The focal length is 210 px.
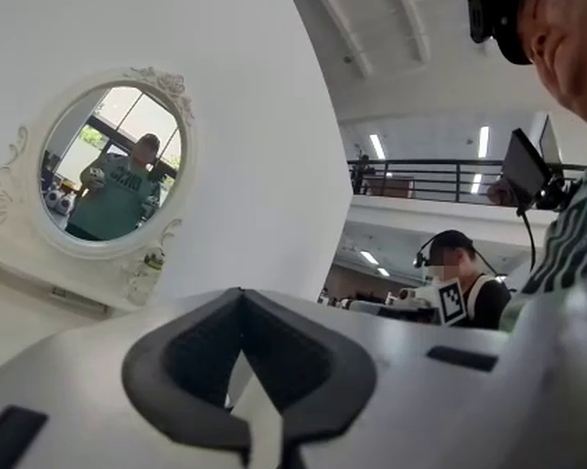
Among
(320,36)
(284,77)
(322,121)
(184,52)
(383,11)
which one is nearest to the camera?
(184,52)

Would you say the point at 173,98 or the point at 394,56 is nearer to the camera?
the point at 173,98

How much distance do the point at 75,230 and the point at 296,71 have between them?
1.38 metres

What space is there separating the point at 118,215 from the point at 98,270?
0.665ft

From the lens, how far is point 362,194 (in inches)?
167.18

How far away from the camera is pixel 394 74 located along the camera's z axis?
4304mm

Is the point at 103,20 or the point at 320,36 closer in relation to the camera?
the point at 103,20

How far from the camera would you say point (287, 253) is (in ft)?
4.25

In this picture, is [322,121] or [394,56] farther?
[394,56]

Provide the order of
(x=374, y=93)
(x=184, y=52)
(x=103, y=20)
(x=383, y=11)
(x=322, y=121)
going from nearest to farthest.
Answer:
(x=103, y=20), (x=184, y=52), (x=322, y=121), (x=383, y=11), (x=374, y=93)

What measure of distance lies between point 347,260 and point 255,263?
19.336ft

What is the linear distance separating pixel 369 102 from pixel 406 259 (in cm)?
405.2

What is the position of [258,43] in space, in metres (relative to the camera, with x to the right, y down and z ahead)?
(-0.126, -0.943, 0.774)

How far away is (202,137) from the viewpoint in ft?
2.24

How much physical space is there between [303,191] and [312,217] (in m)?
0.22

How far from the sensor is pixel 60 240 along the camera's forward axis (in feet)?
1.30

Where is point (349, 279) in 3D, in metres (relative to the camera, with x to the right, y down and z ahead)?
(1.840, 1.462, 7.136)

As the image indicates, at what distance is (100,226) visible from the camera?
50.7 cm

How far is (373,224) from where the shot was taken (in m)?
3.77

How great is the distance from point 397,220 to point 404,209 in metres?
0.21

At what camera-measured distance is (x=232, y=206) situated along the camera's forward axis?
2.900 feet

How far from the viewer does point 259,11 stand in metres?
0.73

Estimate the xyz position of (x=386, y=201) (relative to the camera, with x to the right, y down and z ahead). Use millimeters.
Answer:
(1639, -534, 3697)
